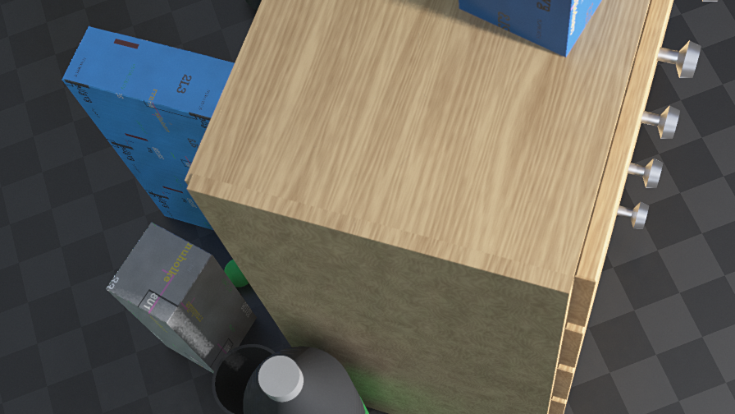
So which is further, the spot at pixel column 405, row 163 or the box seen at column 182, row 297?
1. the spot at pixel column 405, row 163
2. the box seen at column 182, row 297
2.
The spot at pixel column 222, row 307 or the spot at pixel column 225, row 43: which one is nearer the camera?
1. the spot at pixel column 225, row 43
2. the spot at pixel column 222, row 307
2.
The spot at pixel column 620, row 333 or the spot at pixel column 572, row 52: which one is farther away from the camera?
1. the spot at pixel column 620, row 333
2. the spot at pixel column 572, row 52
1.
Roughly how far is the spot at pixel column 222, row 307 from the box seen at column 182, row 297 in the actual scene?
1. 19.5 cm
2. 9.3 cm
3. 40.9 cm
2.
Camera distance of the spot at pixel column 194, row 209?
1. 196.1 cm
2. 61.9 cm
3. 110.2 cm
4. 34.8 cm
3.
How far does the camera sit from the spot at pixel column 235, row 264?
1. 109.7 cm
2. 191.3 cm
1.
